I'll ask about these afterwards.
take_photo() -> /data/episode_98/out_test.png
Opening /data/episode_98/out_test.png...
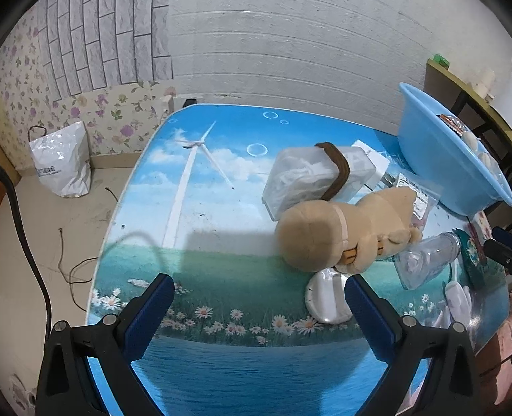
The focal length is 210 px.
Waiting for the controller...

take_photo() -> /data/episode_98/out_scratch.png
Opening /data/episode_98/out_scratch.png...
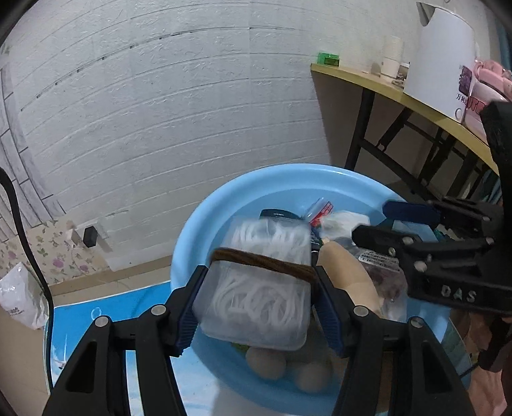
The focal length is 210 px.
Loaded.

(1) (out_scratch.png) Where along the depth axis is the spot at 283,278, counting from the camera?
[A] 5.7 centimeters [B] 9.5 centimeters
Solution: B
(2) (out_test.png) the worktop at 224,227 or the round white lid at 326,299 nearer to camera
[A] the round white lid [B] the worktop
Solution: A
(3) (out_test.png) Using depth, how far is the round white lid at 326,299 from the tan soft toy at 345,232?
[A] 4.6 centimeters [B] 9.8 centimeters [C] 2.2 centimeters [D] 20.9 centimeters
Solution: A
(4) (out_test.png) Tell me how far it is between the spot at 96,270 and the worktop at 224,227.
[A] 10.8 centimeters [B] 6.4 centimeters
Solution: A
